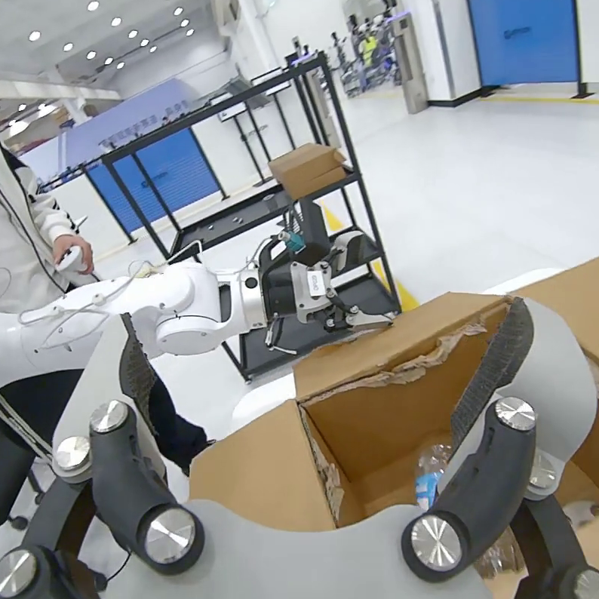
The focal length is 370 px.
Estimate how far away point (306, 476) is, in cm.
29.5
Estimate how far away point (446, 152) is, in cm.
300.8
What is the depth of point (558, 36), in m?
2.807
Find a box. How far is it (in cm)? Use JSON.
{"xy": [307, 169], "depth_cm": 130.9}
